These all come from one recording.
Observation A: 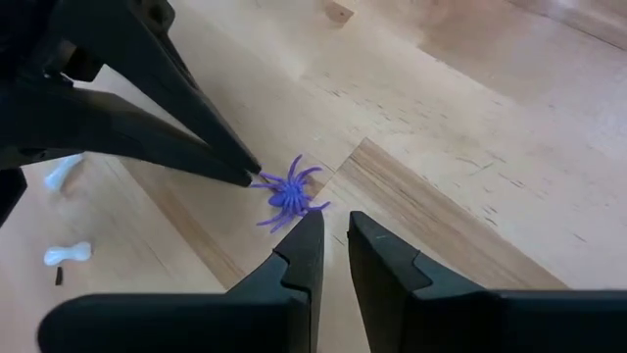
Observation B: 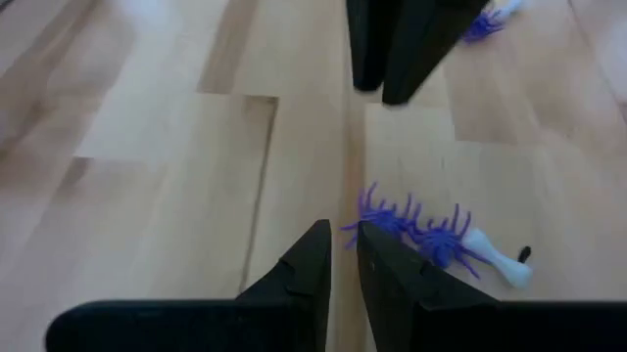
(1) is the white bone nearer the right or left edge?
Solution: Right.
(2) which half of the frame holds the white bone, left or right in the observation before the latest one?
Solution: Left.
